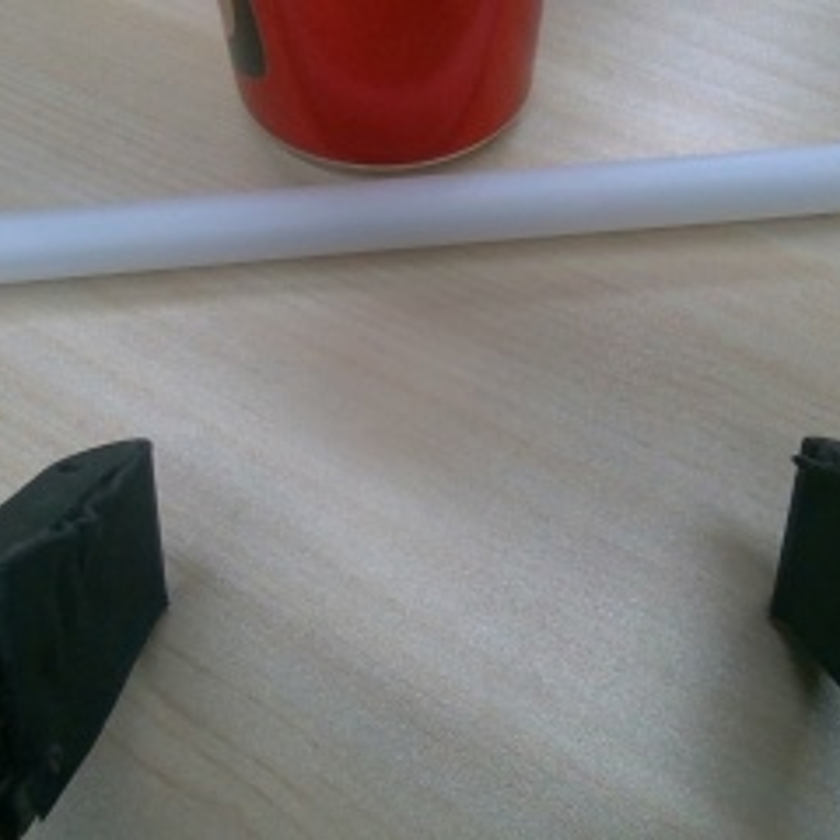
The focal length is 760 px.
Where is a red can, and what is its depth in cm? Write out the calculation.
Position in the image: (386, 82)
Edge pixels: (239, 84), (526, 84)
Span in pixels = 526 - 239 = 287 px
Actual span ~ 5.1 cm
Depth = focal length * actual span / span in pixels = 760 * 5.1 / 287 = 13.5 cm
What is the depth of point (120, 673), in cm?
7.8
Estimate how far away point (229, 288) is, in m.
0.127
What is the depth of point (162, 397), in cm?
11.8
